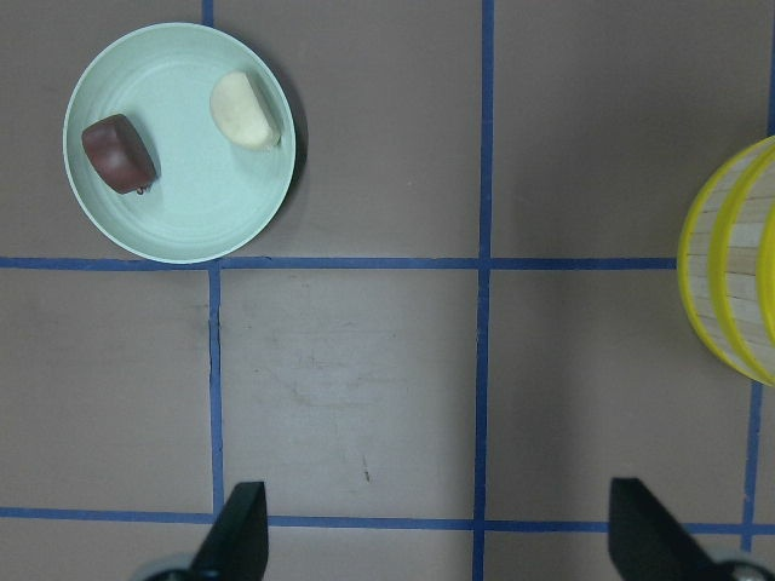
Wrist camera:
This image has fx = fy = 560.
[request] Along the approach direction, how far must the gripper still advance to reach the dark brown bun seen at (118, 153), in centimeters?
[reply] 31.2 centimeters
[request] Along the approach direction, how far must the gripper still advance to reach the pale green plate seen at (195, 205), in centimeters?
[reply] 34.7 centimeters
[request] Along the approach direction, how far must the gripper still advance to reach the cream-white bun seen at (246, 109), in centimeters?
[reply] 30.8 centimeters
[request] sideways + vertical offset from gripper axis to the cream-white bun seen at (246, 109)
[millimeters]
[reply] 128 millimeters left, 173 millimeters up
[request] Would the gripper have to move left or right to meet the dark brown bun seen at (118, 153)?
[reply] Left
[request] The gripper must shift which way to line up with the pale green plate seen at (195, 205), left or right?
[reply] Left
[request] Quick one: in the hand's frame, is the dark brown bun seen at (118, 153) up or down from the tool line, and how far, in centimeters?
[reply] 13.9 centimeters up
